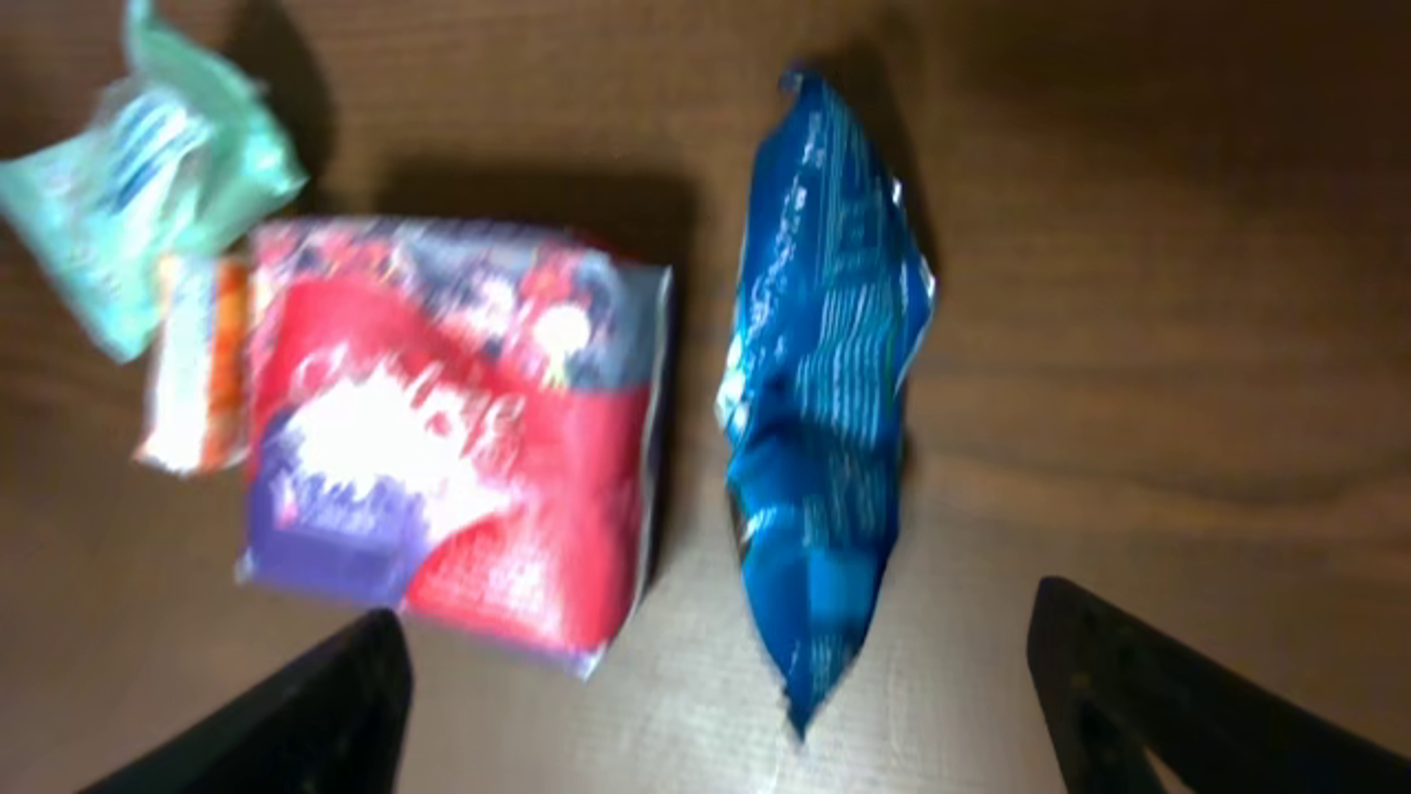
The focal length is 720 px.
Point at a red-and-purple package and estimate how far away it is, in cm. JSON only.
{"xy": [457, 340], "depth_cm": 19.7}
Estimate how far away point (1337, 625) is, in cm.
19.7
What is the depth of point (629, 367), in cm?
20.0
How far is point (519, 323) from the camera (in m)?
0.194
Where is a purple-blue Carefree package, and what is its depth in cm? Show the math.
Position in the image: (834, 296)
Endpoints: (776, 667), (859, 126)
Apparent span = sqrt((859 - 776)^2 + (667 - 126)^2) = 547 px
True span ≈ 14.1 cm
Distance = focal length * true span / apparent span = 720 * 14.1 / 547 = 18.6 cm
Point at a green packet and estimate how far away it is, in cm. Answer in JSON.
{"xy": [179, 168], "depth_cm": 23.9}
